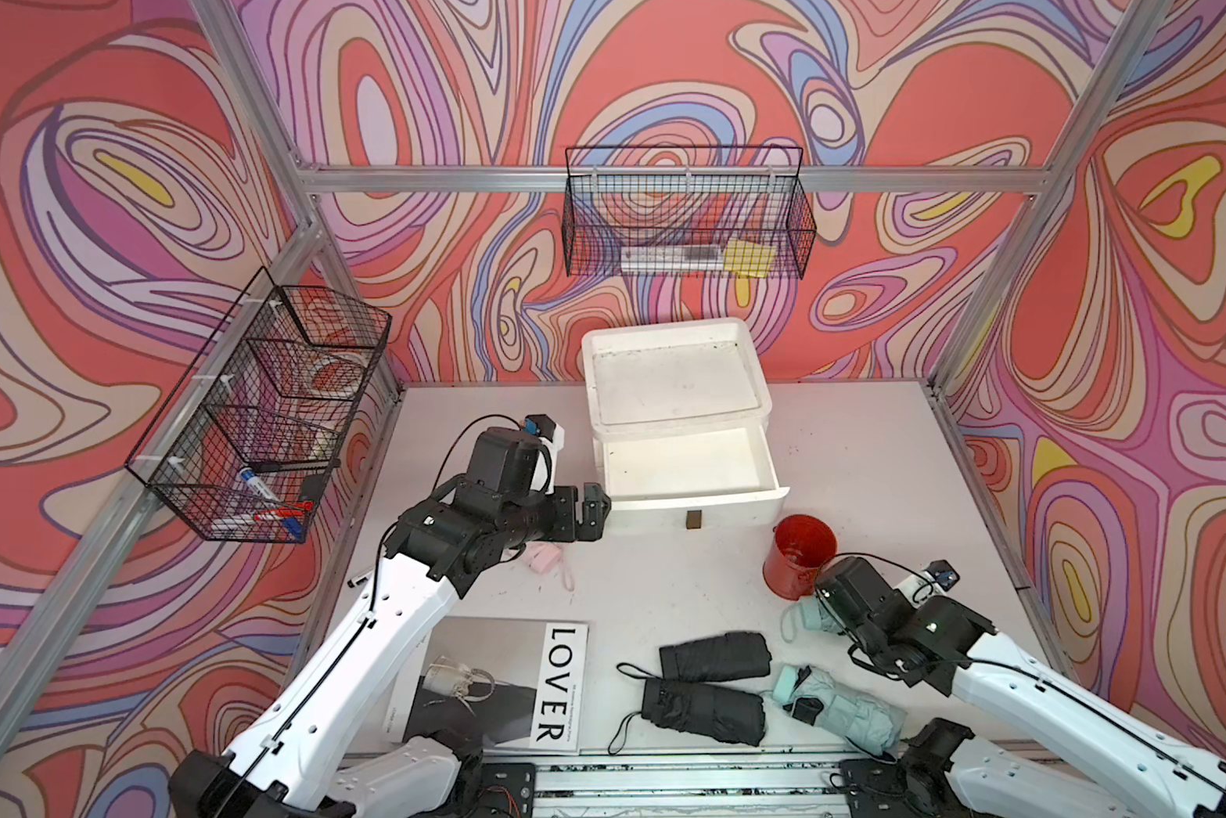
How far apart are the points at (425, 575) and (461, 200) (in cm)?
72.1
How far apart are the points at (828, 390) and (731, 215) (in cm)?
45.8
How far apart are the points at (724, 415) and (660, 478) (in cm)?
13.7
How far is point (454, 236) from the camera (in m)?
1.01
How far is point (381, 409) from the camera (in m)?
1.24
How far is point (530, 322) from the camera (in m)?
1.15
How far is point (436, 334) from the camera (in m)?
1.17
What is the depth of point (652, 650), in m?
0.87
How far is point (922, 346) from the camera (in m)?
1.21
